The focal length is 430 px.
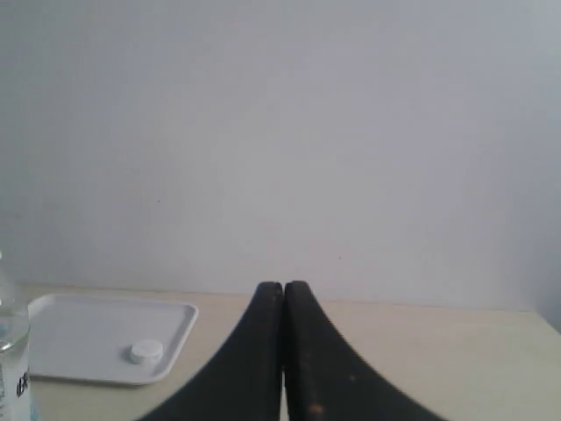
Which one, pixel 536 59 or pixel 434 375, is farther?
pixel 536 59

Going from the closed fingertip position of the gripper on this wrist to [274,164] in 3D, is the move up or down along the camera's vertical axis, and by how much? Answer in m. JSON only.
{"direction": "up", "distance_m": 0.080}

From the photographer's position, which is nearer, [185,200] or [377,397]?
[377,397]

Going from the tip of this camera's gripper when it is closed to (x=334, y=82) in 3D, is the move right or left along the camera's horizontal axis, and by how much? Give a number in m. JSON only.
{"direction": "right", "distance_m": 0.081}

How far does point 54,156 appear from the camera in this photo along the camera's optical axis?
2.295 ft

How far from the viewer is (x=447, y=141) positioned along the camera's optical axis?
66.6 cm

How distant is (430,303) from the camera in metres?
0.739

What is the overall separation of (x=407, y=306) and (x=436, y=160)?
0.252 m

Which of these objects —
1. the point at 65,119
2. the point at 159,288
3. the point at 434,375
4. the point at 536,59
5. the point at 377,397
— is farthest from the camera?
the point at 159,288

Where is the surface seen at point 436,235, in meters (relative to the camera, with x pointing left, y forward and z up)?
(-0.255, 0.706, -0.068)

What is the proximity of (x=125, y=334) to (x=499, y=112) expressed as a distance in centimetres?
63.3

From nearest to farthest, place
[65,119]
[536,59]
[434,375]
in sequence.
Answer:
[434,375]
[536,59]
[65,119]

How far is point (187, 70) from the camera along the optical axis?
65.5 cm

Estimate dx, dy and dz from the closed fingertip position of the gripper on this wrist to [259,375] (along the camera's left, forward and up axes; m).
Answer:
(0.005, -0.047, 0.003)

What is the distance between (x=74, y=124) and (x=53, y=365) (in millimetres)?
355

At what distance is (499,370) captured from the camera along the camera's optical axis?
57.5 centimetres

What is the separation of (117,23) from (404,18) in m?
0.417

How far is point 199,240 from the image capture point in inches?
28.63

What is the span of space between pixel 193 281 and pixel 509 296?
534mm

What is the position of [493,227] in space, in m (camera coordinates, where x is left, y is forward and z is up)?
(-0.343, 0.698, -0.054)

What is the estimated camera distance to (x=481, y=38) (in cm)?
62.5

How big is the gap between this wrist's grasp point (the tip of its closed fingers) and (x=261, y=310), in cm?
2.4

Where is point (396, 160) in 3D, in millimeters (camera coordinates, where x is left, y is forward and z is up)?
(-184, 677, 53)

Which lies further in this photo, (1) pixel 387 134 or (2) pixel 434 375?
(1) pixel 387 134

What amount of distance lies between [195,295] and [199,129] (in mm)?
283

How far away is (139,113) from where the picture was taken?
67.5cm

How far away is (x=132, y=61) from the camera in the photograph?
0.656 meters
